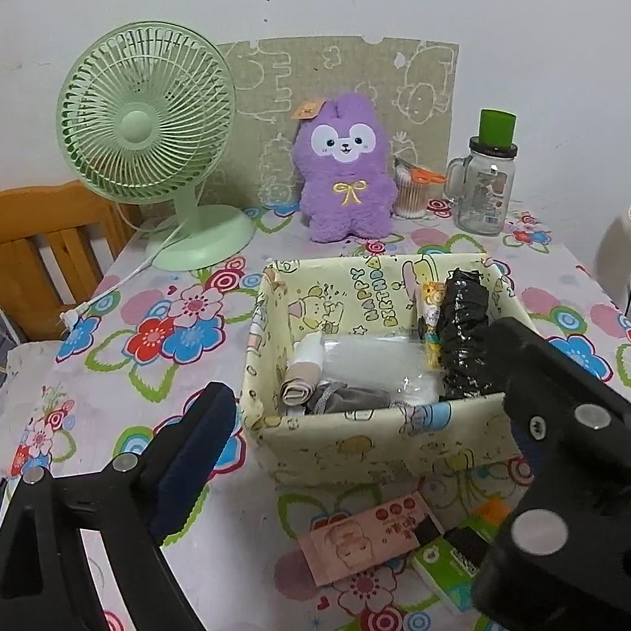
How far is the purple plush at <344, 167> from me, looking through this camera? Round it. approx. 48 cm
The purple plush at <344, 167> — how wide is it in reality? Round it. approx. 13 cm
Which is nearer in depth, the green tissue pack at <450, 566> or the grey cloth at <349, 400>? the green tissue pack
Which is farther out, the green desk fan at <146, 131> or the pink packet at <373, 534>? the green desk fan
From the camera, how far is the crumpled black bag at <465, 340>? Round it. approx. 26 cm
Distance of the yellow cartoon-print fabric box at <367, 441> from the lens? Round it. approx. 19 cm
